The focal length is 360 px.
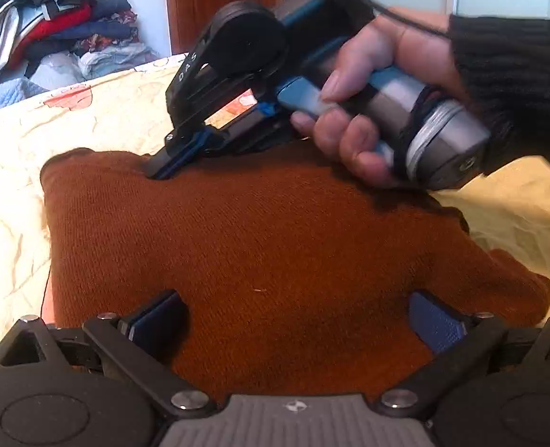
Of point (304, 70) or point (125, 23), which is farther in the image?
point (125, 23)

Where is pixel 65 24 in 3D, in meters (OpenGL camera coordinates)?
(-1.123, 1.028, -1.429)

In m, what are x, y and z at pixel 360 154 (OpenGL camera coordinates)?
(0.040, 0.032, -0.162)

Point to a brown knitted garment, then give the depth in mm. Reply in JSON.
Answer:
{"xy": [272, 254], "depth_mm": 155}

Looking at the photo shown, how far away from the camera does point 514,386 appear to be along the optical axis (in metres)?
0.055

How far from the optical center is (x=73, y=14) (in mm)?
1425

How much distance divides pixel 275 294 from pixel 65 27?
2021 millimetres

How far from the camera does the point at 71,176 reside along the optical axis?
22.7cm

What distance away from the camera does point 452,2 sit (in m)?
0.769

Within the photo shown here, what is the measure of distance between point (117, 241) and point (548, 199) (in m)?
0.306

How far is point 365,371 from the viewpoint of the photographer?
122 mm

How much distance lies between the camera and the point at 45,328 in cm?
8.2

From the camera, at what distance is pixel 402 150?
0.489ft

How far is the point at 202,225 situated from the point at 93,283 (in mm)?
61

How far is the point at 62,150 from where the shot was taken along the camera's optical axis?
34.1 cm

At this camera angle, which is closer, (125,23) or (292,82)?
(292,82)

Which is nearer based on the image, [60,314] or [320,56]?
[60,314]

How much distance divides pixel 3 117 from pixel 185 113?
51.9cm
